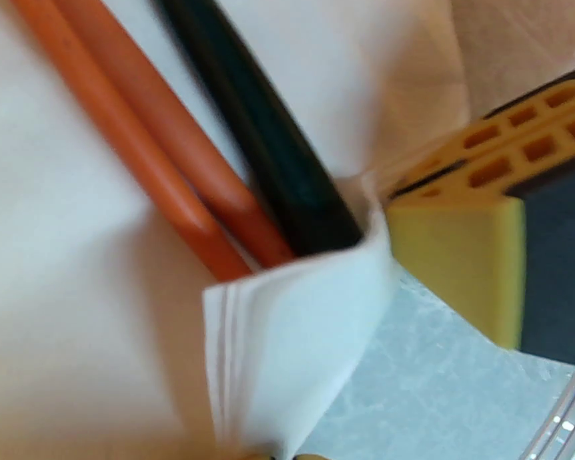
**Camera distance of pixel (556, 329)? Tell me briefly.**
Roughly 7.4 centimetres from the viewpoint.

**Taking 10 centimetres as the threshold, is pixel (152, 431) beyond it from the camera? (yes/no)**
No

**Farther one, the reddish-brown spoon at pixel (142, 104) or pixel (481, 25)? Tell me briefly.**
Pixel (481, 25), by depth.

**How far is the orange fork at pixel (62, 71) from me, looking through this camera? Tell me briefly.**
The orange fork at pixel (62, 71) sits about 6.6 centimetres away.

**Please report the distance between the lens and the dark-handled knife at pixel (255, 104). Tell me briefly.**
The dark-handled knife at pixel (255, 104) sits about 8.1 centimetres away.

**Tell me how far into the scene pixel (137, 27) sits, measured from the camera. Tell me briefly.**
It's 7.6 centimetres away.

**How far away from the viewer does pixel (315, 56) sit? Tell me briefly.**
Estimated at 9.6 centimetres.

